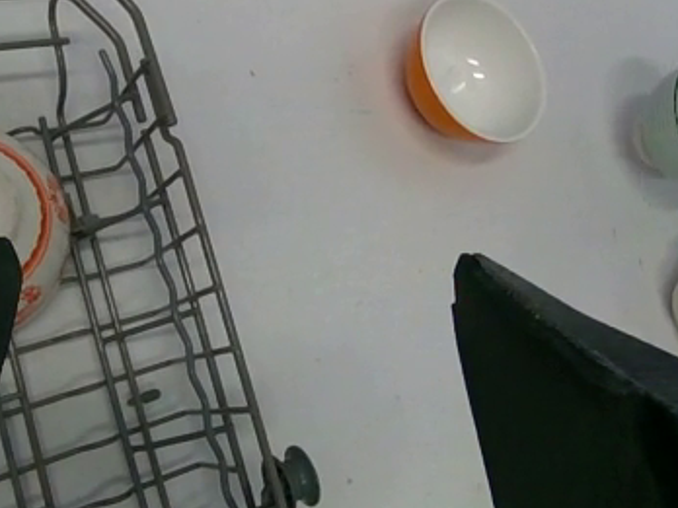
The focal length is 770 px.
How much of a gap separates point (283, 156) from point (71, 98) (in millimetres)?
144

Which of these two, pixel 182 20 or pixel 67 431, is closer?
pixel 67 431

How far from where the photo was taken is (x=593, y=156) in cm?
67.9

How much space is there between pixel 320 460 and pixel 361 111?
24.1 centimetres

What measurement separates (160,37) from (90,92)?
6.3 centimetres

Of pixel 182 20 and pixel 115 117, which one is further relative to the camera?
pixel 182 20

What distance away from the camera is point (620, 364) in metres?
0.10

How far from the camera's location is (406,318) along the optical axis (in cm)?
53.6

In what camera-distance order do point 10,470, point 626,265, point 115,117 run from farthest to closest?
point 626,265, point 115,117, point 10,470

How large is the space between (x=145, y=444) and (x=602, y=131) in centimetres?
48.7

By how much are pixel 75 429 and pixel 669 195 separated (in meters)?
0.56

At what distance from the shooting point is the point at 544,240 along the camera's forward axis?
62.4 centimetres

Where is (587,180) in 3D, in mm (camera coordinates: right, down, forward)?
(210, -64, 668)

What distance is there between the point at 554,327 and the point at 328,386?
1.294 feet

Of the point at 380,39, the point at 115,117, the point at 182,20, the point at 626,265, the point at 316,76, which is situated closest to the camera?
the point at 115,117

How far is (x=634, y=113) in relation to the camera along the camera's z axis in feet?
2.38

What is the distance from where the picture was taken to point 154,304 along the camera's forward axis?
44.1 centimetres

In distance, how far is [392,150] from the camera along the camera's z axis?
55.9cm

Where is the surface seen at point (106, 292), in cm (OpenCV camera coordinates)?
(-13.0, 2.2, 41.8)

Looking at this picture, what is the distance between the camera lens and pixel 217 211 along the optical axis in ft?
1.55

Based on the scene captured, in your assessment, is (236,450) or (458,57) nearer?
(236,450)

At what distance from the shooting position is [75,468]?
399 millimetres

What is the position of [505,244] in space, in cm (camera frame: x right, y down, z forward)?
(12.6, -0.9, 60.0)
